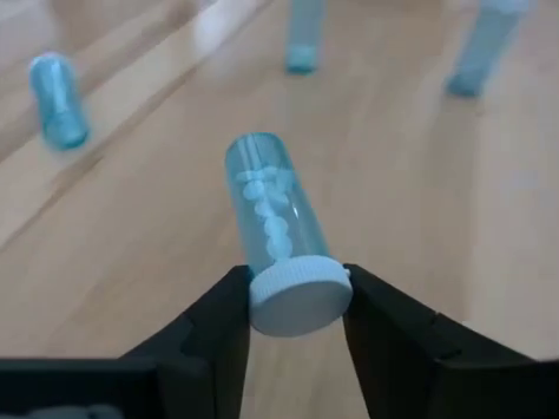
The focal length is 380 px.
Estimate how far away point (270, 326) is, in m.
0.095
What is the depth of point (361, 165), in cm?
20.7
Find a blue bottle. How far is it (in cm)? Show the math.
Pixel: (51, 71)
Edges: (38, 106), (78, 96)
Apparent size = √((78 − 38)² + (106 − 96)²) = 41 px
Real size ≈ 2.2 cm
Depth = focal length × real size ÷ apparent size = 380 × 2.2 ÷ 41 = 20.4 cm
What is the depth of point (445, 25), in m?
0.337
